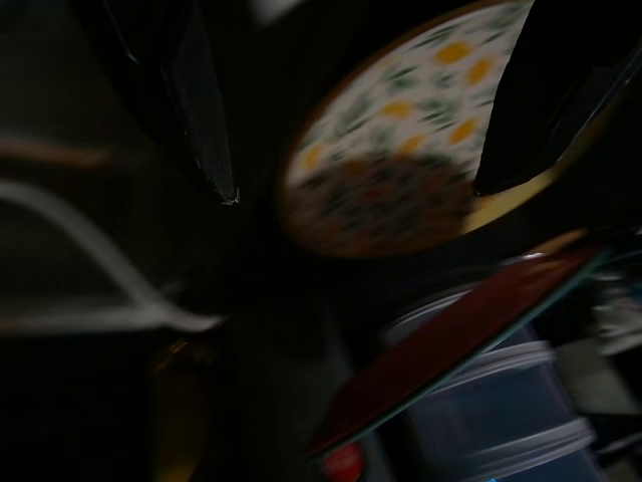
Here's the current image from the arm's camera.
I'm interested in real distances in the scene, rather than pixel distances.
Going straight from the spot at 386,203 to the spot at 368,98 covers 9 centimetres.
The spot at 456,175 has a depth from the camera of 25 centimetres.
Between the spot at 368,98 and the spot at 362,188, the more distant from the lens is the spot at 362,188.
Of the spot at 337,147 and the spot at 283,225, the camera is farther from the spot at 283,225.
